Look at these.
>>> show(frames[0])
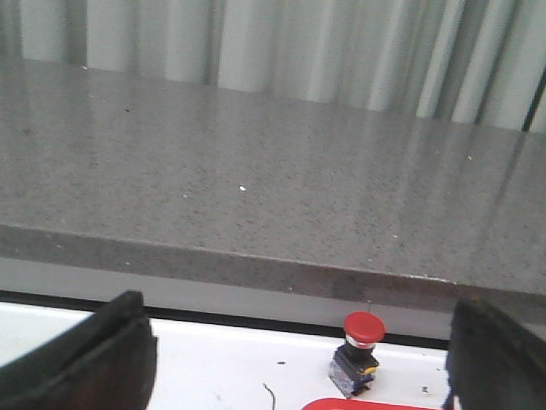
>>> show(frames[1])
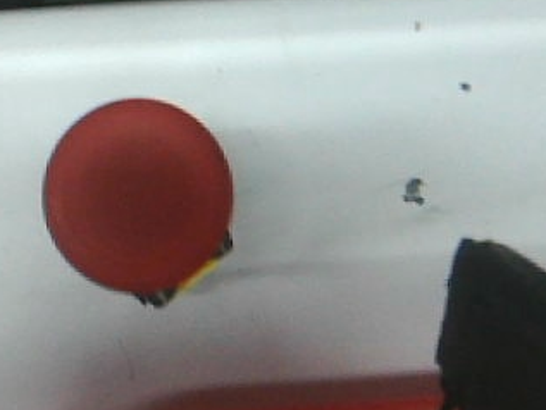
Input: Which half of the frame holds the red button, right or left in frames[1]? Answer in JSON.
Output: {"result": "left"}
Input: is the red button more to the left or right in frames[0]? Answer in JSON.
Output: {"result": "right"}
